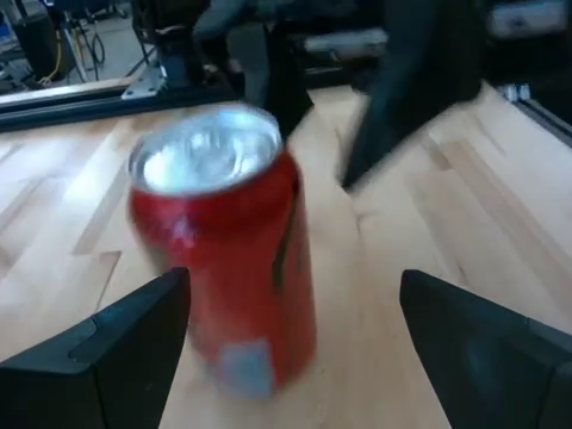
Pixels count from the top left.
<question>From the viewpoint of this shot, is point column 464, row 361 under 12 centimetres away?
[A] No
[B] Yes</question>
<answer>B</answer>
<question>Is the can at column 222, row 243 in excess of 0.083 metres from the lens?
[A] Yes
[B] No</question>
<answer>A</answer>
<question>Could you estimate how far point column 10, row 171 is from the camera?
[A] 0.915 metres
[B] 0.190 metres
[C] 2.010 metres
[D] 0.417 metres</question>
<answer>D</answer>
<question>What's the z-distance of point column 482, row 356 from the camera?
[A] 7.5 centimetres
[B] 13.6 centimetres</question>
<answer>A</answer>
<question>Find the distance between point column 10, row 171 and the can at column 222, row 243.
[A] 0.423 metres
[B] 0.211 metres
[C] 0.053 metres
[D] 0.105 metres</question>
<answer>A</answer>
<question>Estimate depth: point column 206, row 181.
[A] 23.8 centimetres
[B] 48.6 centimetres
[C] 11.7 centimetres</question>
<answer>C</answer>
